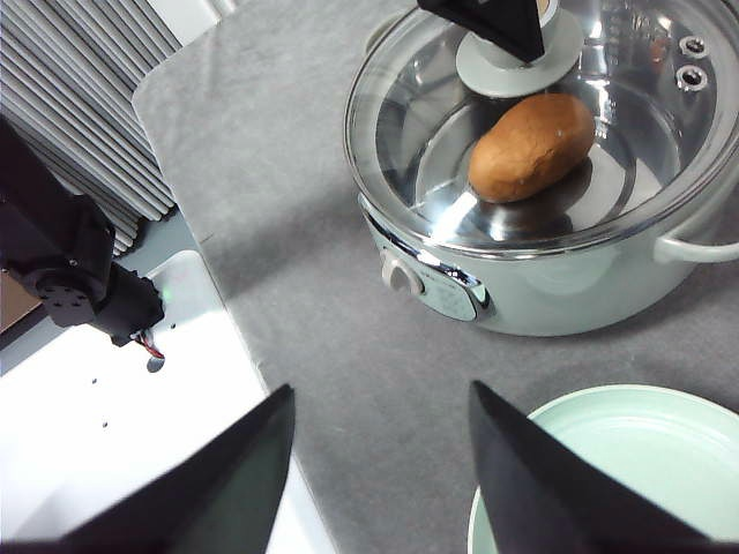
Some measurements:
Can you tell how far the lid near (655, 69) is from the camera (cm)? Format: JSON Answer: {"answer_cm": 34.7}
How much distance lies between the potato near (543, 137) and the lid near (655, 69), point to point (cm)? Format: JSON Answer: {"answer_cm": 8.6}
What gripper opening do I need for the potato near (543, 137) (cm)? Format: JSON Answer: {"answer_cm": 6.0}
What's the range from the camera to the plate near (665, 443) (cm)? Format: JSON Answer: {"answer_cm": 32.8}
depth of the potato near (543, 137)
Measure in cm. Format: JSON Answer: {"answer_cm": 34.8}
